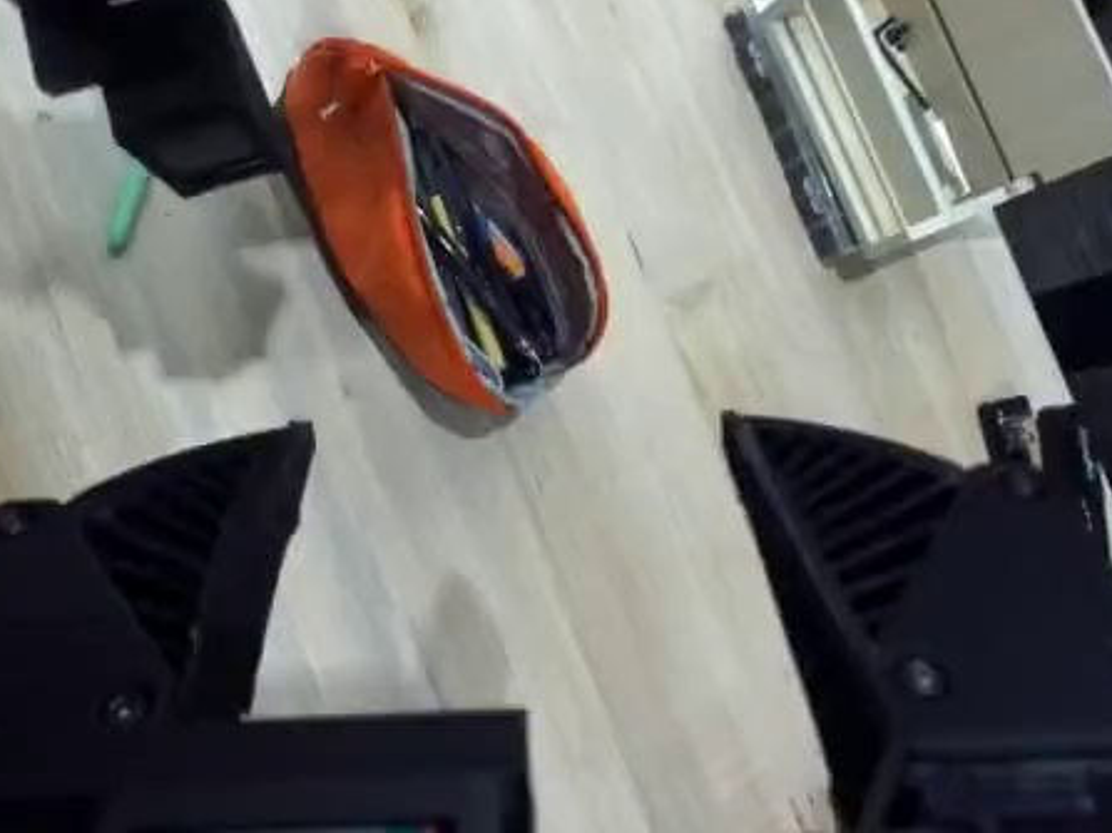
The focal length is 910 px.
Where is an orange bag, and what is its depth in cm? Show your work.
Position in the image: (391, 128)
Edges: (318, 46), (559, 374)
Size in pixels = √((559 - 318)² + (374 - 46)²) = 407 px
Real size ≈ 21.9 cm
Distance = focal length · real size / size in pixels = 910 · 21.9 / 407 = 49.0 cm
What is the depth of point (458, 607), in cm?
51.6
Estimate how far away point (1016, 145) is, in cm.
61.4
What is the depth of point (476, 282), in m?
0.521
